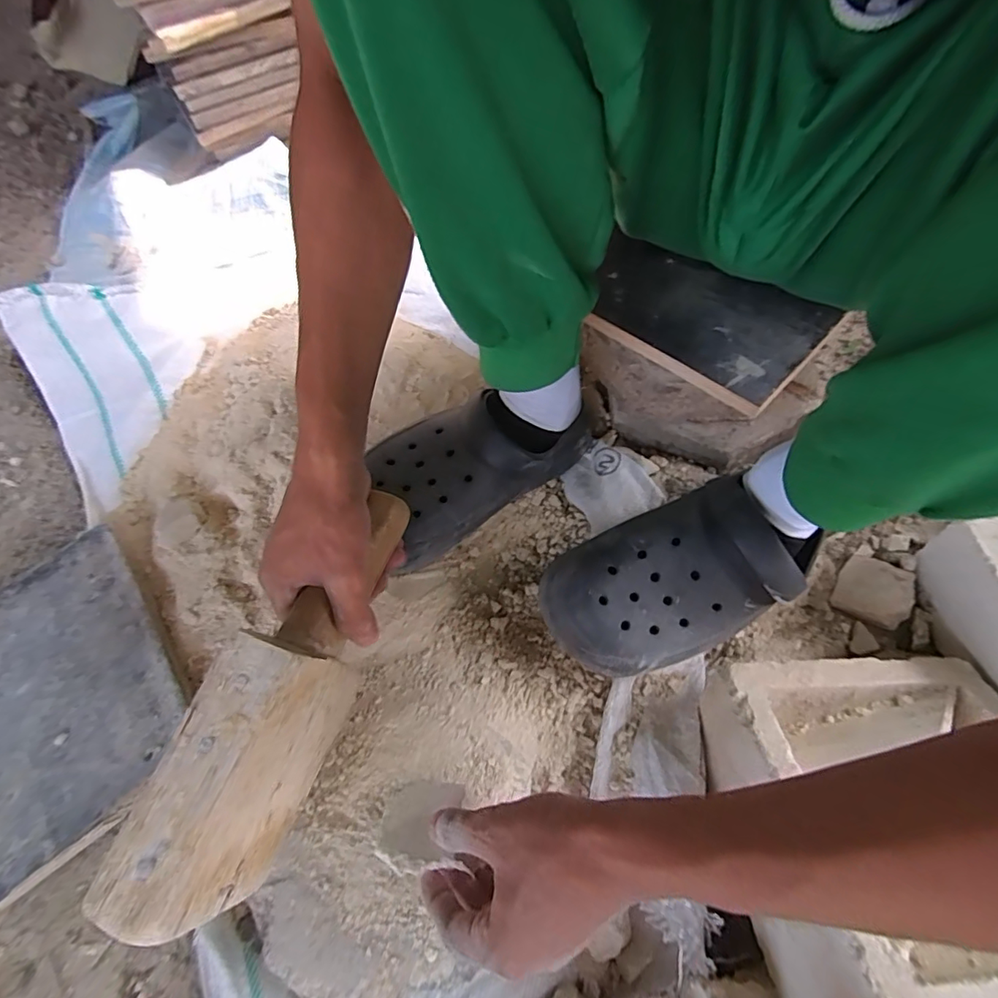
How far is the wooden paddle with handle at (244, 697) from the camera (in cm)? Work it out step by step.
Edges: (386, 491), (138, 946)
Actual size ≈ 32.2 cm
Apparent size = sqrt((386 - 138)^2 + (946 - 491)^2) = 518 px
Focal length ≈ 520 px
Depth = focal length * actual size / apparent size = 520 * 32.2 / 518 = 32.3 cm
